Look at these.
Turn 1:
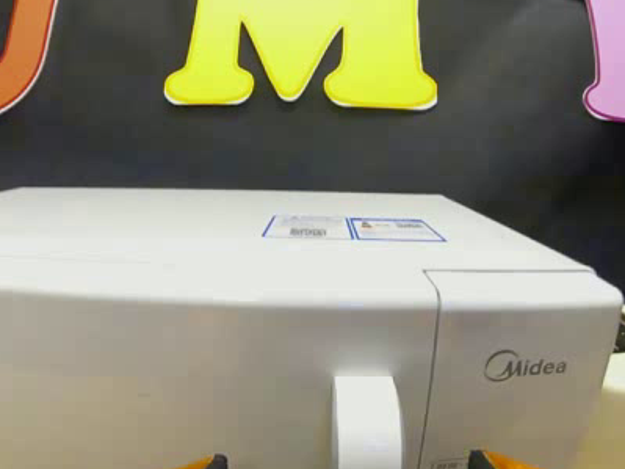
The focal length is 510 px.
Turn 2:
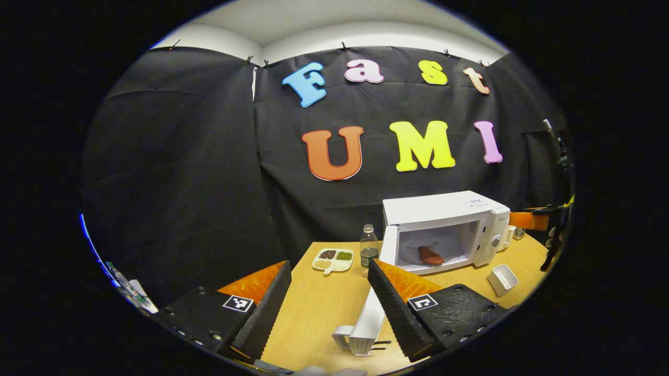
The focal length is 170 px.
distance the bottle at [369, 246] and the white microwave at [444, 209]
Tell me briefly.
I get 24.8 centimetres.
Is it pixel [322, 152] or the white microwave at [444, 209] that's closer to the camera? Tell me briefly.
The nearer one is the white microwave at [444, 209].
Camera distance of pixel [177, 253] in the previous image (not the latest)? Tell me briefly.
The depth is 17.2 centimetres.
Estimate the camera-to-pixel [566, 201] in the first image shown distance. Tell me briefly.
Somewhere near 60.3 centimetres.
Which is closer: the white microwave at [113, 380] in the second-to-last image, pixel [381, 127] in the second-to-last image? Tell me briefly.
Pretty sure it's the white microwave at [113, 380] in the second-to-last image.
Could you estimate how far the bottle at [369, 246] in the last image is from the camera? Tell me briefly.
45.0 centimetres or so.
